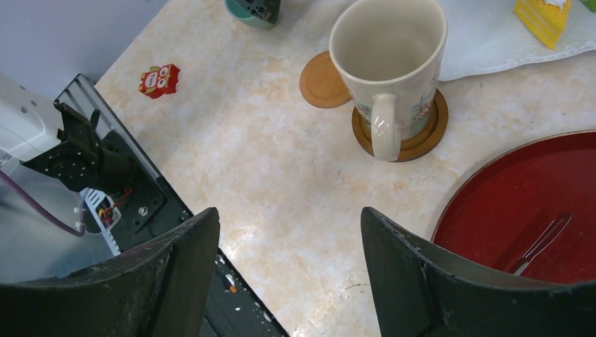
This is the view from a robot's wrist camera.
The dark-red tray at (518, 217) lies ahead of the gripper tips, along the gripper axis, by 0.073m.
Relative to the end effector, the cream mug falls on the right.
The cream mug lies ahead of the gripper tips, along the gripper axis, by 0.202m.
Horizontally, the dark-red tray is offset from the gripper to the right.
